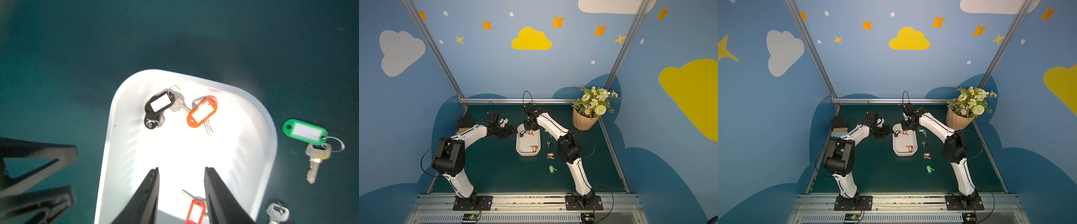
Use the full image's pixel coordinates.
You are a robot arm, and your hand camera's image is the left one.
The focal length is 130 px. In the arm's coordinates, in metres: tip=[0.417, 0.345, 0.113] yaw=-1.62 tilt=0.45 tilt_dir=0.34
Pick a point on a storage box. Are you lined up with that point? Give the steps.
Storage box: at (112, 140)
Going straight down, the gripper lands at: (190, 142)
Offset right in the image ≈ -0.079 m
Offset up in the image ≈ 0.017 m
Image right, in the arm's axes = (cos(yaw), sin(yaw)) = (cos(-1.62), sin(-1.62)) = (-0.049, -0.999)
Image up, in the arm's axes = (-sin(yaw), cos(yaw)) = (0.999, -0.049)
Move = offset right * image right + offset up * image up = -0.079 * (-0.049, -0.999) + 0.017 * (0.999, -0.049) = (0.021, 0.078) m
Goal = tip + move = (0.417, 0.345) + (0.021, 0.078) = (0.438, 0.423) m
Length of the move = sqrt(0.021^2 + 0.078^2) = 0.081 m
Lined up (within 0.02 m)? 0.081 >= 0.02, so no
